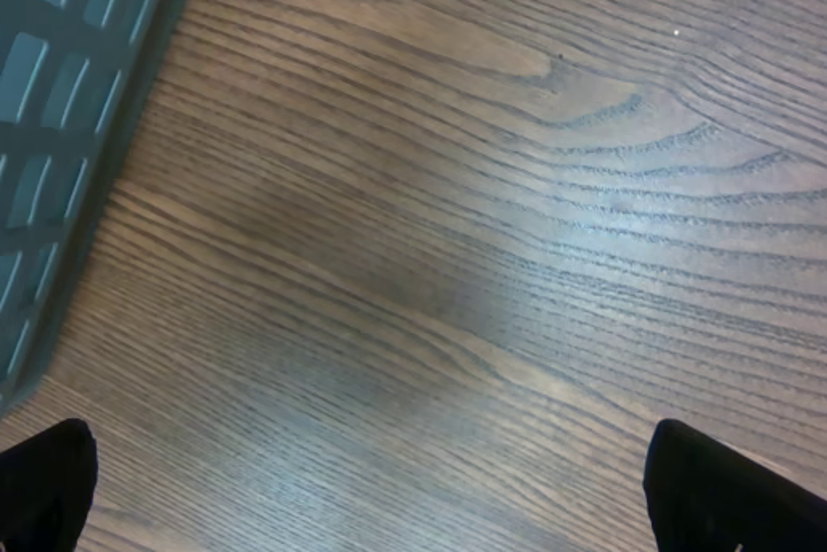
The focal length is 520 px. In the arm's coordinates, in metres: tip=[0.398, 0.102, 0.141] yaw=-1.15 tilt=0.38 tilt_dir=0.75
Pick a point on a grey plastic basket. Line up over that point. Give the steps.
Grey plastic basket: at (4, 60)
Going straight down, the gripper lands at: (402, 306)
Gap right in the image ≈ -0.106 m
Gap up in the image ≈ 0.084 m
Image right, in the arm's axes = (cos(yaw), sin(yaw)) = (cos(-1.15), sin(-1.15)) = (0.408, -0.913)
Image up, in the arm's axes = (-sin(yaw), cos(yaw)) = (0.913, 0.408)
Move = gap right × image right + gap up × image up = -0.106 × (0.408, -0.913) + 0.084 × (0.913, 0.408) = (0.033, 0.131) m
New position = tip + move = (0.398, 0.102) + (0.033, 0.131) = (0.431, 0.233) m
Length of the move = √(0.033² + 0.131²) = 0.135 m
Lined up before the move (within 0.02 m)? 0.135 ≥ 0.02, so no
